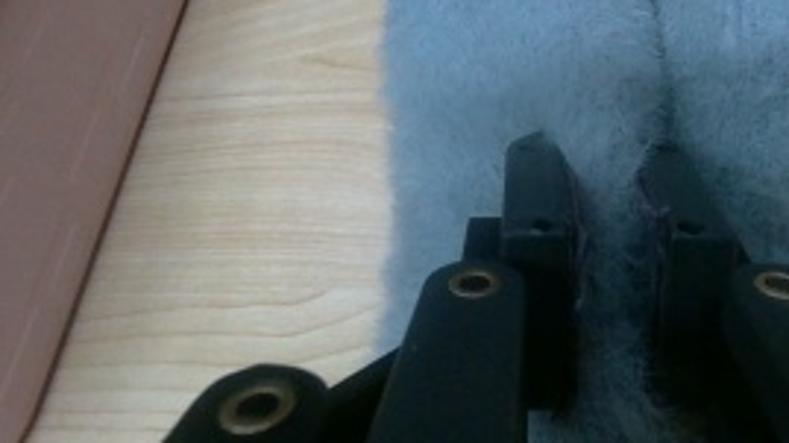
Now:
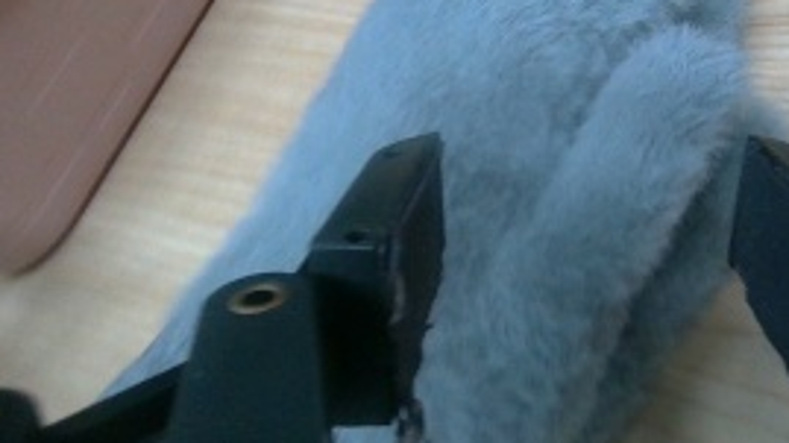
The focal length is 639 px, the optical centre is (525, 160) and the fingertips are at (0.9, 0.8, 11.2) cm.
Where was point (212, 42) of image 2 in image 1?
[163, 155]
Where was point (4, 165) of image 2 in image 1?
out of view
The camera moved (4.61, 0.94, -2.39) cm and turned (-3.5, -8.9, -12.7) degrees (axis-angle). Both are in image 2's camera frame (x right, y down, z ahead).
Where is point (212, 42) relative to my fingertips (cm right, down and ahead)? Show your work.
Match in image 1: (163, 155)
Lens distortion: small
Without the rotation = (163, 155) rotated by (3.5, 8.9, 12.7) degrees = (295, 54)
Parallax in x = 295 - 212 = 83 px
Pixels from centre = 295 - 525 = -230 px
Depth = (focal length · move right - pixels from centre · move ahead) / parallax = (639 · 4.61 - (-230) · (-2.39)) / 83 = (2945.79 - 549.7) / 83 = 2396.09 / 83 = 28.9 cm
Right of the camera = (x - centre x) · depth / focal length = (212 - 525) · 28.9 / 639 = -14.2 cm
Down from the camera = (y - centre y) · depth / focal length = (42 - 160) · 28.9 / 639 = -5.3 cm
Offset = (right, down, depth) - fingertips = (-14.2, -5.3, 28.9) - (0.9, 0.8, 11.2) = (-15.1, -6.1, 17.7) cm
If I closed now, would that point be between the fingertips? no
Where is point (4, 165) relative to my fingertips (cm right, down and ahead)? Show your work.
Match in image 1: out of view, so can't triangulate
Estimated depth ≈ 23.2 cm
Right of the camera ≈ -19.1 cm
Down from the camera ≈ 0.2 cm
Offset = (right, down, depth) - fingertips = (-19.1, 0.2, 23.2) - (0.9, 0.8, 11.2) = (-20.0, -0.6, 12.0) cm
If I closed now, would that point be between the fingertips? no
